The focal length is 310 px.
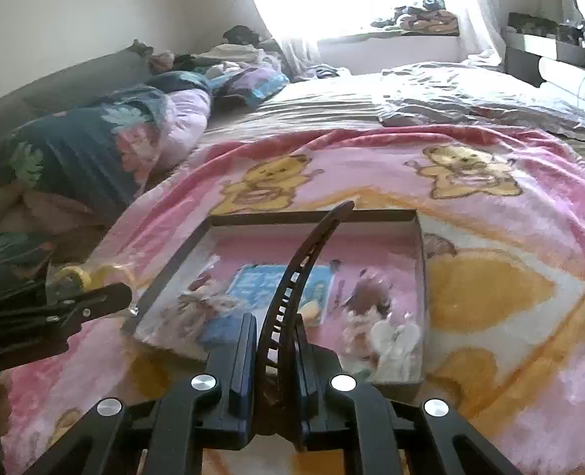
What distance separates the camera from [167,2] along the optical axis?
80.00 inches

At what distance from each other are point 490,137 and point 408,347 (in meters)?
0.564

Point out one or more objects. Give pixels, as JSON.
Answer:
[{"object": "curved dark hair clip", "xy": [300, 280]}]

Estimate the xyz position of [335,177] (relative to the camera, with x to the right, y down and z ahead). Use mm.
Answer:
(77, -108, 539)

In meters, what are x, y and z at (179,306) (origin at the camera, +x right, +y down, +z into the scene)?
(-0.118, 0.073, 0.300)

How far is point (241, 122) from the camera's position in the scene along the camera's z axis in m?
1.089

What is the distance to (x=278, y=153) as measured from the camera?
0.689 meters

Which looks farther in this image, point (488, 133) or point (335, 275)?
point (488, 133)

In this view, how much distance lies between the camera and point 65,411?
0.239 m

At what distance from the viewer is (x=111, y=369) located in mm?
288

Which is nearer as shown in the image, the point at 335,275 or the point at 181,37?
the point at 335,275

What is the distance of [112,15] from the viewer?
1.521 m

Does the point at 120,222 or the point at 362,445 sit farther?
the point at 120,222

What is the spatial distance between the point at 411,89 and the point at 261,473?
116.3 cm

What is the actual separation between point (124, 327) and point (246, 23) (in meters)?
2.843

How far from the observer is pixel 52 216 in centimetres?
51.9

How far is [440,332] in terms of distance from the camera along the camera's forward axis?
0.252 m

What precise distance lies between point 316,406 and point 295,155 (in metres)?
0.614
